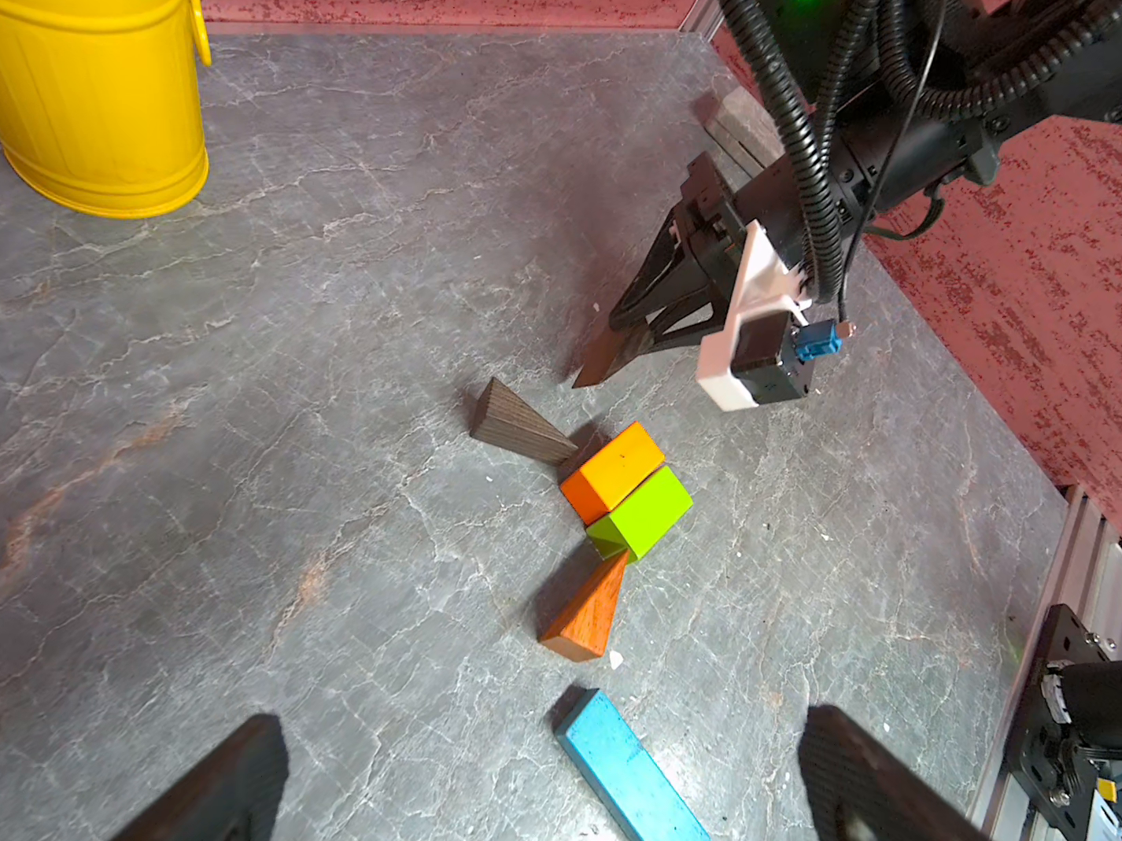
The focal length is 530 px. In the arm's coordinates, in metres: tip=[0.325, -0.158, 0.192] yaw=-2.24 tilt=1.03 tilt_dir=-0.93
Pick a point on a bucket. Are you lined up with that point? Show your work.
Bucket: at (75, 57)
Where the gripper would land if lowered vertically: (387, 746)
Gap right in the picture: about -0.173 m
Gap up in the picture: about 0.234 m
Picture right, in the arm's axes = (cos(yaw), sin(yaw)) = (cos(-2.24), sin(-2.24)) = (-0.620, -0.784)
Picture up, in the arm's axes = (-sin(yaw), cos(yaw)) = (0.784, -0.620)
Move = gap right * picture right + gap up * picture up = -0.173 * (-0.620, -0.784) + 0.234 * (0.784, -0.620) = (0.291, -0.009) m
Target = tip + move = (0.325, -0.158) + (0.291, -0.009) = (0.616, -0.167) m
Distance to move = sqrt(0.291^2 + (-0.009)^2) = 0.291 m
Lined up (within 0.02 m)? 0.291 >= 0.02, so no
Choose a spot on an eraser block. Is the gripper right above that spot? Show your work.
Eraser block: at (657, 821)
Where the gripper would land if lowered vertically: (387, 746)
Gap right in the picture: about 0.134 m
Gap up in the picture: about -0.031 m
Picture right, in the arm's axes = (cos(yaw), sin(yaw)) = (cos(-2.24), sin(-2.24)) = (-0.620, -0.784)
Picture up, in the arm's axes = (-sin(yaw), cos(yaw)) = (0.784, -0.620)
Move = gap right * picture right + gap up * picture up = 0.134 * (-0.620, -0.784) + (-0.031) * (0.784, -0.620) = (-0.107, -0.086) m
Target = tip + move = (0.325, -0.158) + (-0.107, -0.086) = (0.218, -0.244) m
Distance to move = sqrt((-0.107)^2 + (-0.086)^2) = 0.137 m
Lined up (within 0.02 m)? 0.137 >= 0.02, so no
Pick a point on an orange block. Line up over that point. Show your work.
Orange block: at (631, 457)
Where the gripper would land if lowered vertically: (387, 746)
Gap right in the picture: about 0.123 m
Gap up in the picture: about 0.147 m
Picture right, in the arm's axes = (cos(yaw), sin(yaw)) = (cos(-2.24), sin(-2.24)) = (-0.620, -0.784)
Picture up, in the arm's axes = (-sin(yaw), cos(yaw)) = (0.784, -0.620)
Move = gap right * picture right + gap up * picture up = 0.123 * (-0.620, -0.784) + 0.147 * (0.784, -0.620) = (0.039, -0.188) m
Target = tip + move = (0.325, -0.158) + (0.039, -0.188) = (0.364, -0.346) m
Distance to move = sqrt(0.039^2 + (-0.188)^2) = 0.192 m
Lined up before moving (within 0.02 m)? 0.192 >= 0.02, so no
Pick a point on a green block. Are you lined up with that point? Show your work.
Green block: at (657, 503)
Where the gripper would land if lowered vertically: (387, 746)
Gap right in the picture: about 0.140 m
Gap up in the picture: about 0.121 m
Picture right, in the arm's axes = (cos(yaw), sin(yaw)) = (cos(-2.24), sin(-2.24)) = (-0.620, -0.784)
Picture up, in the arm's axes = (-sin(yaw), cos(yaw)) = (0.784, -0.620)
Move = gap right * picture right + gap up * picture up = 0.140 * (-0.620, -0.784) + 0.121 * (0.784, -0.620) = (0.008, -0.185) m
Target = tip + move = (0.325, -0.158) + (0.008, -0.185) = (0.333, -0.343) m
Distance to move = sqrt(0.008^2 + (-0.185)^2) = 0.185 m
Lined up (within 0.02 m)? 0.185 >= 0.02, so no
